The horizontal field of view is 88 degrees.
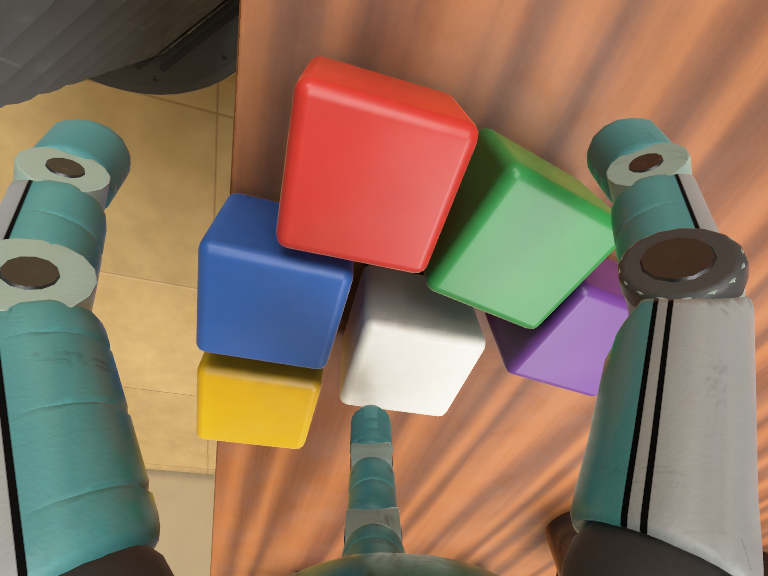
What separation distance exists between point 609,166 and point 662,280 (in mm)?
42

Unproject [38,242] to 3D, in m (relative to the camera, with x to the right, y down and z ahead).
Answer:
(-0.059, -0.008, 0.068)

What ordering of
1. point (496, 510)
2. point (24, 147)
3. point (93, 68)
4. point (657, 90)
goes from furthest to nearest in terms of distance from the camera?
point (24, 147)
point (93, 68)
point (496, 510)
point (657, 90)

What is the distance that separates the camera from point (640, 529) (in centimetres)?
4.6

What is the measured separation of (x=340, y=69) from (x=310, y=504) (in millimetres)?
370

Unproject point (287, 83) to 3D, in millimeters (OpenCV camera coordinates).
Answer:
(-38, -82, 159)

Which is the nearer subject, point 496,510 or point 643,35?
point 643,35

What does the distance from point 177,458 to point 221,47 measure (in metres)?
1.800

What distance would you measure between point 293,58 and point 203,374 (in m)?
0.142

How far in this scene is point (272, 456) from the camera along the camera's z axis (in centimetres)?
32.2

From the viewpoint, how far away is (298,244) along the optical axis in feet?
0.481

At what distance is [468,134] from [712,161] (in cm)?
14.2

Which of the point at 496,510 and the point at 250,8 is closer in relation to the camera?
the point at 250,8

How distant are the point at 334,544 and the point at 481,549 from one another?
171mm

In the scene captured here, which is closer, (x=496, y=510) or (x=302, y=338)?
(x=302, y=338)

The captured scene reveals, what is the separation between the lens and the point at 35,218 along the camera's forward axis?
7.2 cm

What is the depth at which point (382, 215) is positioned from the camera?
0.141 meters

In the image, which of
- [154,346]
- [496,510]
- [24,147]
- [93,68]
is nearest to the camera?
[496,510]

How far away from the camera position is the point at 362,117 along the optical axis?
0.396 ft

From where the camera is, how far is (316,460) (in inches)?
12.94

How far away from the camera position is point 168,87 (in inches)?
27.24

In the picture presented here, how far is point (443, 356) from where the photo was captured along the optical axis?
187 millimetres

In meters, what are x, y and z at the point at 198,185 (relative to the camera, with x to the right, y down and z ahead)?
(-0.492, -0.272, 1.057)
